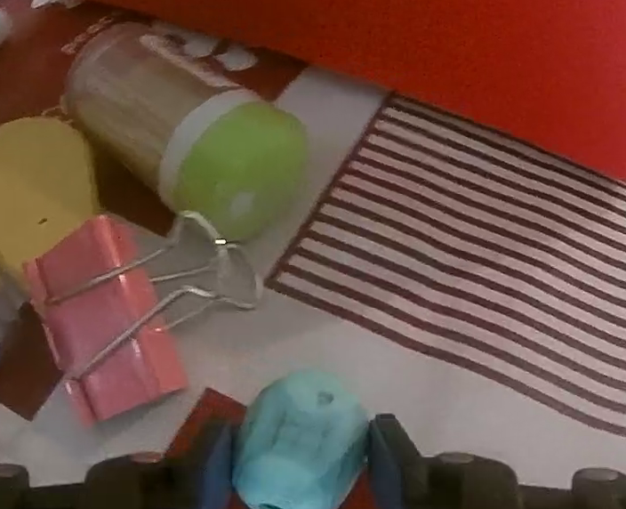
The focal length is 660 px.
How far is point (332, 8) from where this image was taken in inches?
8.88

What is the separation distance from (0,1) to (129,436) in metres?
0.237

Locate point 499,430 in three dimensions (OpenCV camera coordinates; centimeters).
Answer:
(5.3, 5.0, 17.8)

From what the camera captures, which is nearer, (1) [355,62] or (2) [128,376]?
(2) [128,376]

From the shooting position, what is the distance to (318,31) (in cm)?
23.6

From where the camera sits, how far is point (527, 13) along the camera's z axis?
0.627 feet

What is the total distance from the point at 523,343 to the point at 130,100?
5.67 inches

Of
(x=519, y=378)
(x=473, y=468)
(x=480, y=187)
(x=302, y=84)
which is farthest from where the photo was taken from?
(x=302, y=84)

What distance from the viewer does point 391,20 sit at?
218 mm

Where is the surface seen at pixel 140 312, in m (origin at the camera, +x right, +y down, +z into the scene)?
(-0.044, 0.015, 0.165)

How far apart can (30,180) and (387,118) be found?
131 millimetres

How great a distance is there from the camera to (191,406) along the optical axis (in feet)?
0.590

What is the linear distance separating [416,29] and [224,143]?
3.27 inches

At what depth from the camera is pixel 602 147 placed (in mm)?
216

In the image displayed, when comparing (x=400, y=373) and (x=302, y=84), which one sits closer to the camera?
(x=400, y=373)

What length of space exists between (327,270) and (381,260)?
1.8 cm

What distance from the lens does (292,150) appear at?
0.194 metres

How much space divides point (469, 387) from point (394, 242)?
55mm

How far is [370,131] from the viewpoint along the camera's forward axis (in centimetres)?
24.3

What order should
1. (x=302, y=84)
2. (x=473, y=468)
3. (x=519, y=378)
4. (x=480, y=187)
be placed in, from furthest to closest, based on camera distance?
1. (x=302, y=84)
2. (x=480, y=187)
3. (x=519, y=378)
4. (x=473, y=468)

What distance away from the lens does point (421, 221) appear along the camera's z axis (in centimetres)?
22.0

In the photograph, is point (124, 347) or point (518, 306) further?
point (518, 306)

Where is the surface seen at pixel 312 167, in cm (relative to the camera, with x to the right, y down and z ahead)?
(0.0, -3.0, 23.2)
